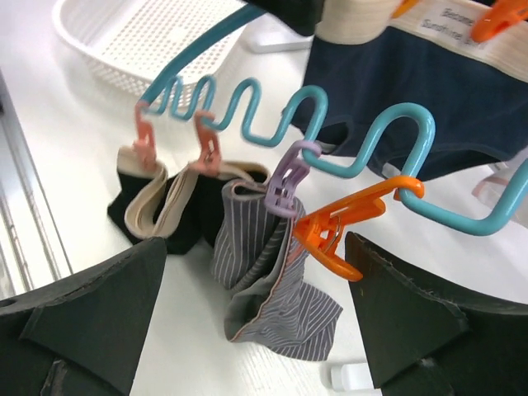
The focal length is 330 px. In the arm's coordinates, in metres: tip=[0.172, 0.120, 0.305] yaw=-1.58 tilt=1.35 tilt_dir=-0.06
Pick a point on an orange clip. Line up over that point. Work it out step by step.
Orange clip: at (364, 205)
Going straight down, the gripper lands at: (211, 320)
Offset right in the picture ≈ 0.035 m
Offset up in the picture ≈ 0.003 m
Picture right, in the arm's axes = (cos(yaw), sin(yaw)) = (cos(-1.58), sin(-1.58)) = (-0.009, -1.000)
Picture up, in the arm's axes = (-sin(yaw), cos(yaw)) = (1.000, -0.009)
Move = offset right · picture right + offset up · picture up = 0.035 · (-0.009, -1.000) + 0.003 · (1.000, -0.009) = (0.003, -0.035) m
Goal = tip + move = (0.172, 0.120) + (0.003, -0.035) = (0.175, 0.085) m
Distance to move = √(0.003² + (-0.035)²) = 0.035 m
Already lined up (within 0.02 m)? 0.035 ≥ 0.02, so no
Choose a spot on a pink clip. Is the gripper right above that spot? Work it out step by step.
Pink clip: at (143, 146)
Going straight down, the gripper lands at: (211, 320)
Offset right in the picture ≈ -0.082 m
Offset up in the picture ≈ 0.133 m
Picture right, in the arm's axes = (cos(yaw), sin(yaw)) = (cos(-1.58), sin(-1.58)) = (-0.009, -1.000)
Picture up, in the arm's axes = (-sin(yaw), cos(yaw)) = (1.000, -0.009)
Move = offset right · picture right + offset up · picture up = -0.082 · (-0.009, -1.000) + 0.133 · (1.000, -0.009) = (0.134, 0.081) m
Goal = tip + move = (0.172, 0.120) + (0.134, 0.081) = (0.306, 0.201) m
Distance to move = √(0.134² + 0.081²) = 0.157 m
Lined up (within 0.02 m)? 0.157 ≥ 0.02, so no
